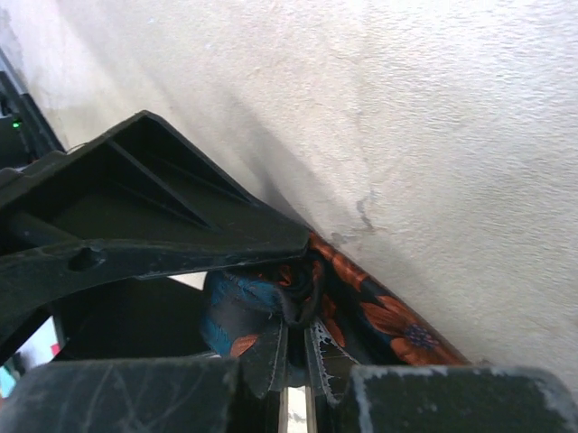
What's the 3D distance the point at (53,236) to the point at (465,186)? My estimate is 115 millimetres.
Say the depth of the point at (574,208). The camera is 89 millimetres from the point at (574,208).
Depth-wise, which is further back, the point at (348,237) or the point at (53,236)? The farther one is the point at (348,237).
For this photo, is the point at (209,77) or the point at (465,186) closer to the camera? The point at (465,186).
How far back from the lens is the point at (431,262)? Roughly 125 millimetres from the viewpoint.
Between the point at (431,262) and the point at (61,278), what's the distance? Around 109 millimetres, point to point.
